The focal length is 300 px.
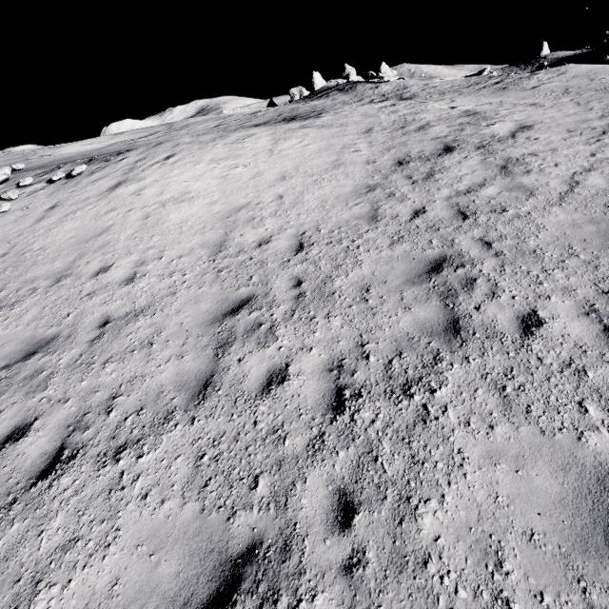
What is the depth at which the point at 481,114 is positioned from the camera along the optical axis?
15500 mm

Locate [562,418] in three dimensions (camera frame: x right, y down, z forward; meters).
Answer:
(3.13, 1.38, 3.69)

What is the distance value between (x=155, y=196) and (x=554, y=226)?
1112 centimetres

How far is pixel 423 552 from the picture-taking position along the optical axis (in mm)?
2994

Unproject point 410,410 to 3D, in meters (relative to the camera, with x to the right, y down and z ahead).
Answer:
(1.42, 1.42, 4.07)

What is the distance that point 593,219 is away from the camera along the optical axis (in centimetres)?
663

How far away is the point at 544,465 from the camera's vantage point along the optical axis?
336 centimetres

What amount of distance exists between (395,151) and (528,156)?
14.1 ft

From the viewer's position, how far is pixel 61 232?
9359mm

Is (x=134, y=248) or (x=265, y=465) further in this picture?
(x=134, y=248)

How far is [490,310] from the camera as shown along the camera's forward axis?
16.8 ft

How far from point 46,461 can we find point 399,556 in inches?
189

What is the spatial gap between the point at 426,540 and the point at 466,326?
309cm

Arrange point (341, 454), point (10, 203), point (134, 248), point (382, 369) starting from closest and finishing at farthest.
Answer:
point (341, 454), point (382, 369), point (134, 248), point (10, 203)

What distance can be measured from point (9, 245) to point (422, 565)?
12.7 metres

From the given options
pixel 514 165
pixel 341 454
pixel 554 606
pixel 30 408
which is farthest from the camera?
pixel 514 165

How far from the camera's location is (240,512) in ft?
11.5

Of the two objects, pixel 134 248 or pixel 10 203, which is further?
pixel 10 203

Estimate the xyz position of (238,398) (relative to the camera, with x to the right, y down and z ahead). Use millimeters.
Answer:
(-1004, 1424, 4625)

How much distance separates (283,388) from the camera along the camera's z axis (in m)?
4.64

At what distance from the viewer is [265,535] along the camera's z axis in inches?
130

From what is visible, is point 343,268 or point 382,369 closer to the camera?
point 382,369

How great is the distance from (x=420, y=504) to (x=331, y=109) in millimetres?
24280
